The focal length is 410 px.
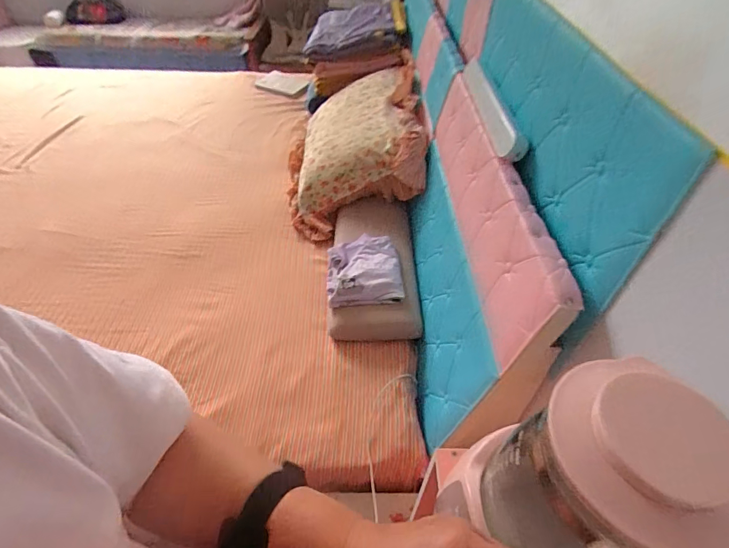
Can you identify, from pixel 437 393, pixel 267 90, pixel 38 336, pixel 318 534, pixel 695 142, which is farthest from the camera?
pixel 267 90

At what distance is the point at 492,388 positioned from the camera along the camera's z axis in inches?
22.33

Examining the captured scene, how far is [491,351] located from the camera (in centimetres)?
58.8

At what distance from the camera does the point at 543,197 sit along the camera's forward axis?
1.898 feet

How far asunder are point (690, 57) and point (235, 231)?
1.078m

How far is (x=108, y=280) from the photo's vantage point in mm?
1100

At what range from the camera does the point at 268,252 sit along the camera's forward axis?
1.157m

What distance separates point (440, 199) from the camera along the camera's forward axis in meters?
0.927

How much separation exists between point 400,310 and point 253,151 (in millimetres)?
1000

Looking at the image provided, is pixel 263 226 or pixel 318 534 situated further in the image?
pixel 263 226

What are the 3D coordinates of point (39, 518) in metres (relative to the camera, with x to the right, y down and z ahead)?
(-0.145, 0.109, 0.184)

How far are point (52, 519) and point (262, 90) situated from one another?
214.6cm

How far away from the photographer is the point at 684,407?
0.777 ft

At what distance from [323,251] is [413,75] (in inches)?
24.85

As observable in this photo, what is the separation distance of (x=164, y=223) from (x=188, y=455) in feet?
3.700

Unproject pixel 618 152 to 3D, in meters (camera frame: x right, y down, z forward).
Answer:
(0.261, -0.124, 0.424)

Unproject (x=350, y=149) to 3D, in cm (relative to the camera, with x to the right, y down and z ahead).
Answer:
(-3.9, -35.1, 117.0)

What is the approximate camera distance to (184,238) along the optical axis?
3.977ft

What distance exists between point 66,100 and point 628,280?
257.4cm

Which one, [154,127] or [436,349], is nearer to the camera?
[436,349]

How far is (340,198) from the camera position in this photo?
1151 mm

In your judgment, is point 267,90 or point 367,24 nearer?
point 367,24

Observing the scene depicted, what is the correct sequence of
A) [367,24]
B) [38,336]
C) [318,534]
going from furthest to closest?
[367,24] > [318,534] > [38,336]
